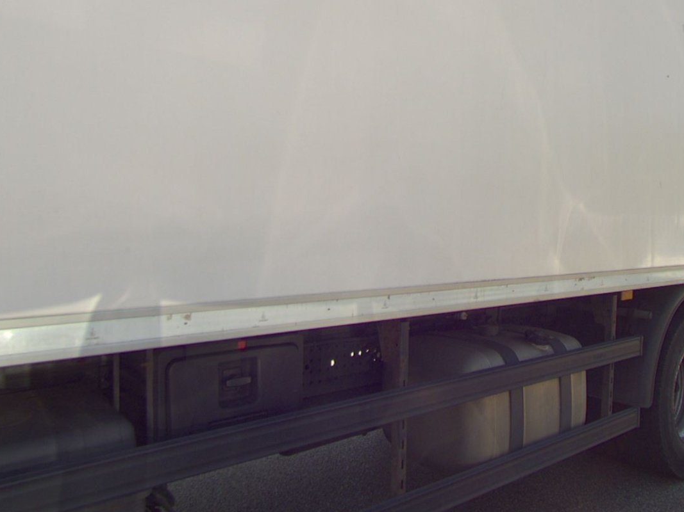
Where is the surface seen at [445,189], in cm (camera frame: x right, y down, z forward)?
(35, -22, 217)

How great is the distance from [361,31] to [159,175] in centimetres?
75

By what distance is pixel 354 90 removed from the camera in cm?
183

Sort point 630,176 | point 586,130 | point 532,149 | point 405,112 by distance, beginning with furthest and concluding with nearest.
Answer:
point 630,176
point 586,130
point 532,149
point 405,112

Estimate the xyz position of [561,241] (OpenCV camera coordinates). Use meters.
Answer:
(0.97, -0.06, 2.77)

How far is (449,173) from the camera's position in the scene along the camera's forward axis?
7.07 ft

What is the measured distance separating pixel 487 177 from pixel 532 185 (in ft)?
0.96

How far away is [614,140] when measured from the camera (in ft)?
9.95

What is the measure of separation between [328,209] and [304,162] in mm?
152

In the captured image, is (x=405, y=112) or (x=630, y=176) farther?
(x=630, y=176)

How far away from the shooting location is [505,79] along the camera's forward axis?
2502 millimetres

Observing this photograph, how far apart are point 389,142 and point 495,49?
0.65m

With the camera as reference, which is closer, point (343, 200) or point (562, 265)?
point (343, 200)

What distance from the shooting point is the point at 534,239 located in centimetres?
266

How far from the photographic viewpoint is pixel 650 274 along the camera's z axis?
11.1 feet

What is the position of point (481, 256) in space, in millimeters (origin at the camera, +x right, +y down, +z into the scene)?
(531, 3, 2418)

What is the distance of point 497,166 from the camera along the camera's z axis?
250cm

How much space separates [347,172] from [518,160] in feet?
3.41

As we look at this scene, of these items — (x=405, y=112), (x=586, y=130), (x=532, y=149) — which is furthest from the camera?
(x=586, y=130)

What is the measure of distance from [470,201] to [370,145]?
1.72ft

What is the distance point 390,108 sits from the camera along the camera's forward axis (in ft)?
6.95

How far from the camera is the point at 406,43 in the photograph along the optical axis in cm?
201

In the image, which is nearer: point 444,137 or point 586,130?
point 444,137
